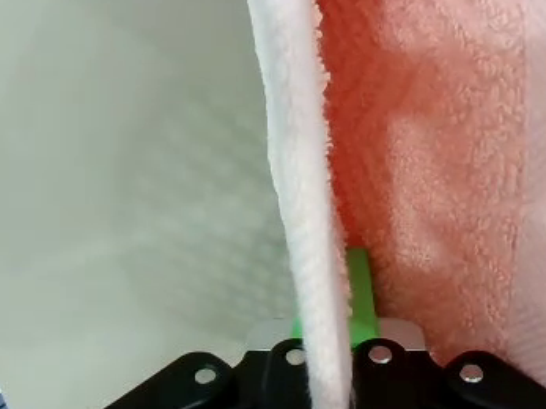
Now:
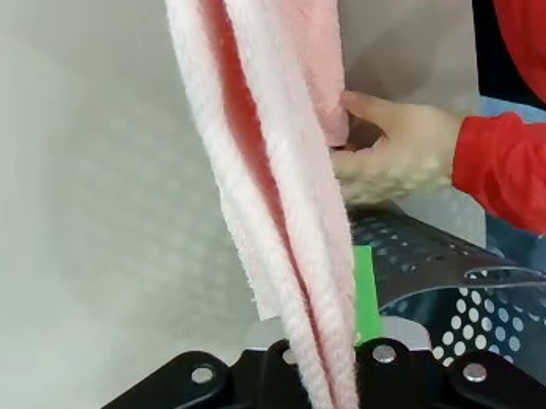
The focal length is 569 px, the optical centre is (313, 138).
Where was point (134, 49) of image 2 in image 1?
[218, 37]
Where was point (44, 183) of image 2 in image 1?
[109, 169]
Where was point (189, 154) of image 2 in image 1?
[265, 153]
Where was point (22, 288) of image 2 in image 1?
[73, 276]
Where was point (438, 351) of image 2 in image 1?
hidden
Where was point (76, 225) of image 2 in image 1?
[138, 216]
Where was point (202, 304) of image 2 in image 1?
[260, 308]
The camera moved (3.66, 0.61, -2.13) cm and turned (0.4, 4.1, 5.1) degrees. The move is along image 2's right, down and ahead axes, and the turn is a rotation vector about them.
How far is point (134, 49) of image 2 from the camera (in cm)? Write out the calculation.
Same point in image 1: (218, 37)
Lens distortion: too large to triangulate
Depth by eye ≈ 46.4 cm
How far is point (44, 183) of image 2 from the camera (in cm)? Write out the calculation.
Same point in image 1: (109, 169)
Lens distortion: too large to triangulate
Depth by eye ≈ 46.4 cm
